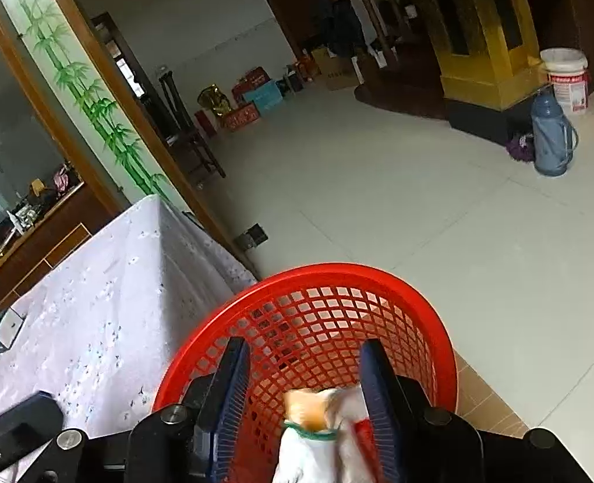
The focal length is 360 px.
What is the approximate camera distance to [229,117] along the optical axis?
400.1 centimetres

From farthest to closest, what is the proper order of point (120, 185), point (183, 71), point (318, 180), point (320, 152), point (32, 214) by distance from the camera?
1. point (183, 71)
2. point (320, 152)
3. point (318, 180)
4. point (120, 185)
5. point (32, 214)

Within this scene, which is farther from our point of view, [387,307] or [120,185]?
[120,185]

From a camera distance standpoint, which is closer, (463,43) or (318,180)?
(463,43)

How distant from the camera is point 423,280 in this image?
48.66 inches

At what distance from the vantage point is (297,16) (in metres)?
4.07

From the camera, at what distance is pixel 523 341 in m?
0.87

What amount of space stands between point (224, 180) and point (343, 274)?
109.03 inches

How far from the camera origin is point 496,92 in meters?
1.44

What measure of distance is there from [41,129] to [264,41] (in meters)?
3.83

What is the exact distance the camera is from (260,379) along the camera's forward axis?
0.952 ft

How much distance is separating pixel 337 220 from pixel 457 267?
694 millimetres

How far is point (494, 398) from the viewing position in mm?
284

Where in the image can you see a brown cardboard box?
(490, 423)

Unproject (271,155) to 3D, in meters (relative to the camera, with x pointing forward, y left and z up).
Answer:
(2.824, 0.209, 0.689)

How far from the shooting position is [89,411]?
0.30m

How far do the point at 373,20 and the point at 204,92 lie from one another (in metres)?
2.34

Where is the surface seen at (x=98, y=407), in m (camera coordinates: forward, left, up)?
(0.299, 0.206, -0.169)
